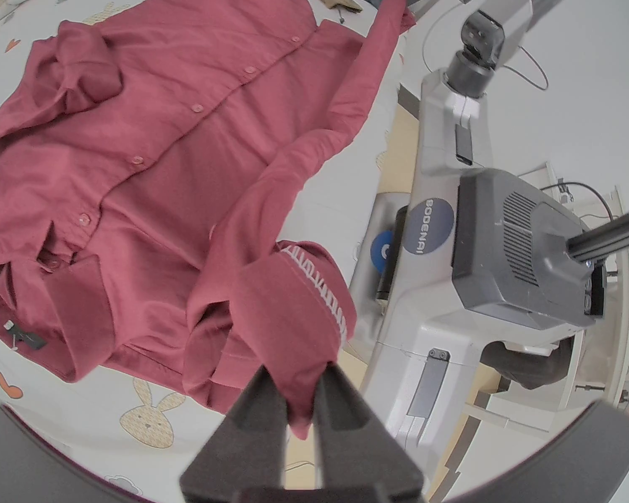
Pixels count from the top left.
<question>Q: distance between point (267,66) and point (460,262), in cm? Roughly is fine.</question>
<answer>30 centimetres</answer>
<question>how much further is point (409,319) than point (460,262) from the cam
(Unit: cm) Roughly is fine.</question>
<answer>5 centimetres</answer>
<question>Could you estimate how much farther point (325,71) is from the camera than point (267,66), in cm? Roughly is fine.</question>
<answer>4 centimetres</answer>
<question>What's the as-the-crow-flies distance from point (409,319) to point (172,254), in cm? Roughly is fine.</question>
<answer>25 centimetres</answer>
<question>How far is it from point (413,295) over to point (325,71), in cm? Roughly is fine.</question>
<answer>30 centimetres</answer>
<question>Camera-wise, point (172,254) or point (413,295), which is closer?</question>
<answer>point (172,254)</answer>
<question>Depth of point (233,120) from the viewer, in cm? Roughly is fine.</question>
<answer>19 centimetres</answer>
